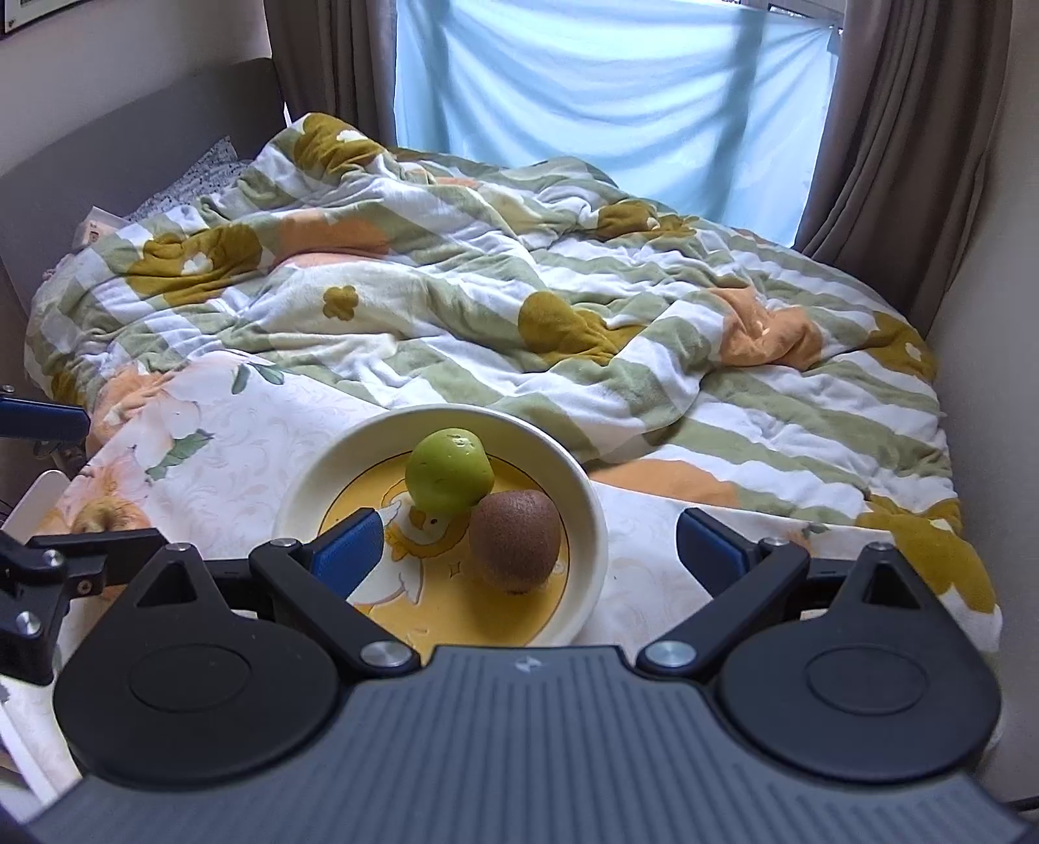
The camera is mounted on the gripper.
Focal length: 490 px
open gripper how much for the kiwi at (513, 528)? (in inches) Something like 2.0 in.
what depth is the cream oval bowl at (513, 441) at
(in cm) It's roughly 31.9 cm from the lens.
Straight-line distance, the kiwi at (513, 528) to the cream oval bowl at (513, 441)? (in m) 0.078 m or so.
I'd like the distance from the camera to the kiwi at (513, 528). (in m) Maybe 0.253 m.
